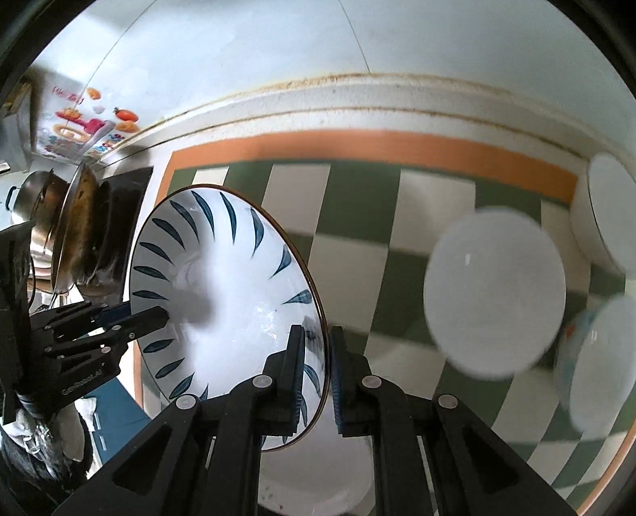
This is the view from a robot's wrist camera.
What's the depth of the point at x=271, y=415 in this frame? The point at x=271, y=415 sits about 6.5cm away.
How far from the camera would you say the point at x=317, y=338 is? Looks like 11.9cm.
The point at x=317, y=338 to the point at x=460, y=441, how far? The distance is about 8.3cm.
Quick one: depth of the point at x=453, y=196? Maybe 20.2cm.
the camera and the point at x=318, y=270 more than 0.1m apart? yes
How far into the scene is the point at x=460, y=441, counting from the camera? Roughly 4.6cm from the viewpoint.
